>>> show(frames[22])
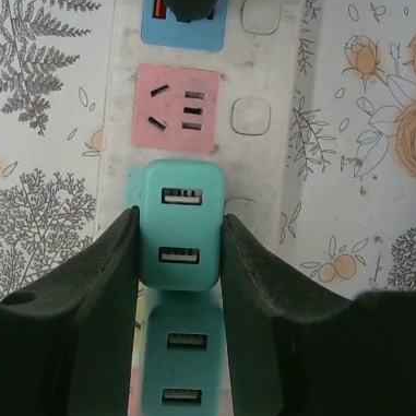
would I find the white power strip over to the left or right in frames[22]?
right
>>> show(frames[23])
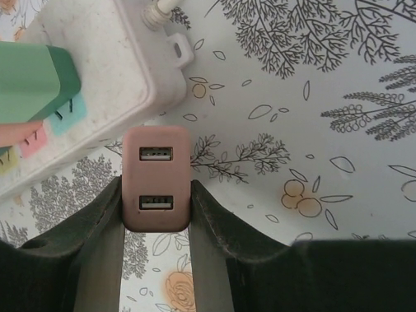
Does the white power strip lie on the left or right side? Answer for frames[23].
left
